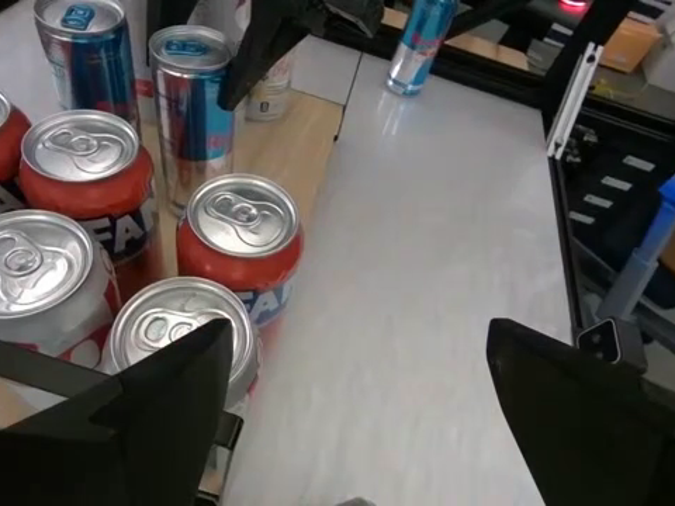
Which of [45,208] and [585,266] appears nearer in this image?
[45,208]

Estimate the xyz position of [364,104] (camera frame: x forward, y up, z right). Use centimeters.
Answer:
(61.3, 19.8, 3.6)

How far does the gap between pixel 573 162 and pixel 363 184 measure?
449 mm

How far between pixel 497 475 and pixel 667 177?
63.8cm

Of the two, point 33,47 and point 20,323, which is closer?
point 20,323

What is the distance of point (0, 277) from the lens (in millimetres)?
176

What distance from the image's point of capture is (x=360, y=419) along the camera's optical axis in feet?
1.173

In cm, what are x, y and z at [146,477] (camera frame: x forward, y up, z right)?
(6.4, -3.3, -2.8)

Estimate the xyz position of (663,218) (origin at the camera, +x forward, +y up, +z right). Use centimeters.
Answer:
(94.0, 6.9, 65.3)

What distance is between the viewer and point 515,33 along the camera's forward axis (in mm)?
875

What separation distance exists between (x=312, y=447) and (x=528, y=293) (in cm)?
28.1

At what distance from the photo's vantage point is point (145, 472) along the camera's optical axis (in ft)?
0.208

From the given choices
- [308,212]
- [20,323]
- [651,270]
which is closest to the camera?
[20,323]

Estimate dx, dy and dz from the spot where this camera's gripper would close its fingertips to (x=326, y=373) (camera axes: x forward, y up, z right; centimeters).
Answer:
(26.5, -7.9, -1.4)

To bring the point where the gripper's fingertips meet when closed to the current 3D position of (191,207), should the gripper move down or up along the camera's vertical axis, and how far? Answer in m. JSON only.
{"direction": "up", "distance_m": 0.043}

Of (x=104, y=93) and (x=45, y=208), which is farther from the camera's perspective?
(x=104, y=93)

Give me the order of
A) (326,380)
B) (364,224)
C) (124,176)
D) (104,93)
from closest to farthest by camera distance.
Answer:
(124,176) → (104,93) → (326,380) → (364,224)

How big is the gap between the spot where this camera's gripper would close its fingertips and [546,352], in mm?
42

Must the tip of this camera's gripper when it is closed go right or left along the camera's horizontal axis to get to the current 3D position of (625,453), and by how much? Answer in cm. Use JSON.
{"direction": "right", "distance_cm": 3.7}

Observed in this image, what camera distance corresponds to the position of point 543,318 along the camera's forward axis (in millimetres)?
467

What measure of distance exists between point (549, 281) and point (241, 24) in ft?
1.301

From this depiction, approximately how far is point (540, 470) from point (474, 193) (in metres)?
0.502

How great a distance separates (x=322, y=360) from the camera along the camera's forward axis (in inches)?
14.98

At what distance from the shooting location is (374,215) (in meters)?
0.496

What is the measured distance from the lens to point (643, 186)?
2.529 ft

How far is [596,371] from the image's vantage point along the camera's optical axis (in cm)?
7.8

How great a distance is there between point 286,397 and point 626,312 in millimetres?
1009
